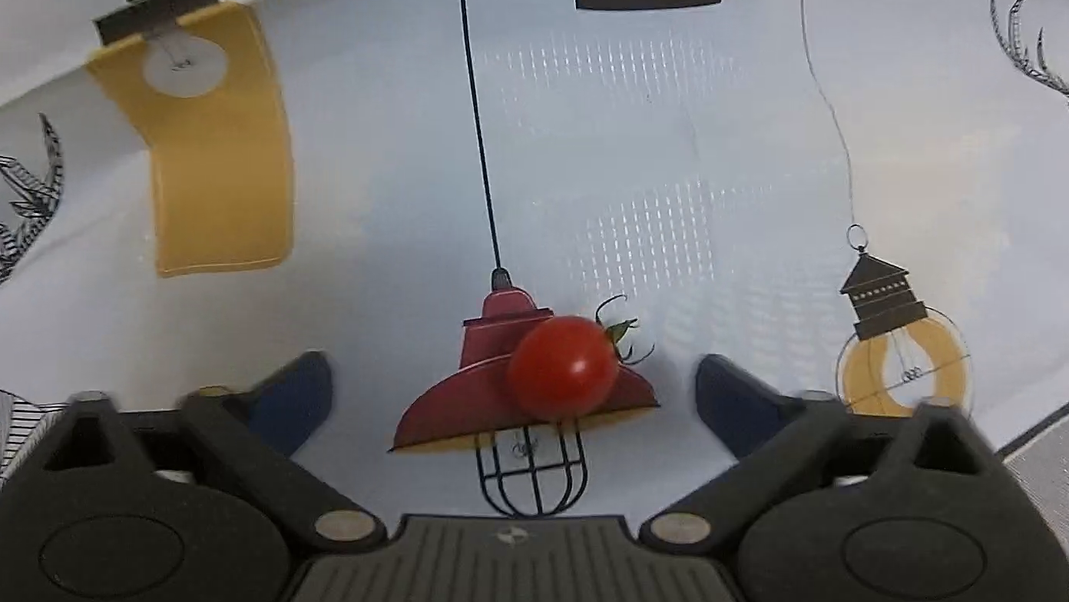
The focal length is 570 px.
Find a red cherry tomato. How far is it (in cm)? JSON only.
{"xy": [564, 367], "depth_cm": 15.1}
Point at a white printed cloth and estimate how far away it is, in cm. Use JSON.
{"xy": [608, 138], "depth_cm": 19.7}
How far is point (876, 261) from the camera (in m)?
0.186
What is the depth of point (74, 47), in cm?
13.8
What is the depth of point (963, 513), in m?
0.050
